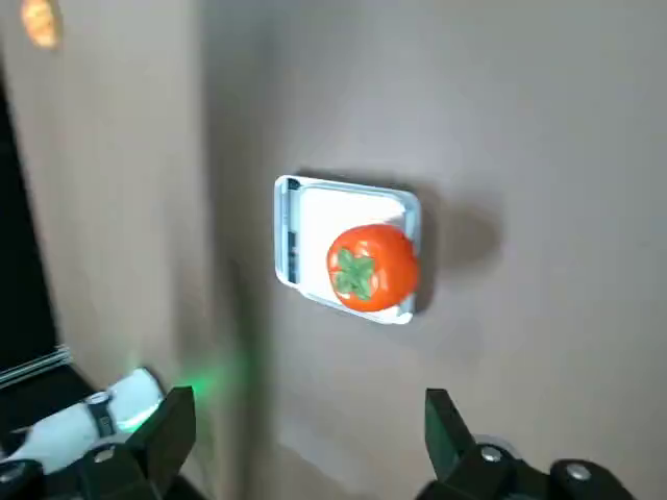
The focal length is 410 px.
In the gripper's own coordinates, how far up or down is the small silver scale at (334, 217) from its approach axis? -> It's 5.9 centimeters up in the gripper's frame.
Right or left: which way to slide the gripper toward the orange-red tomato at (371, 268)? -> The answer is right.
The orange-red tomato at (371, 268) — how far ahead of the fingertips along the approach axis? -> I'd say 19.7 centimeters.
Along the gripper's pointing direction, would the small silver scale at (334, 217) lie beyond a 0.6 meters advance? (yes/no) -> no
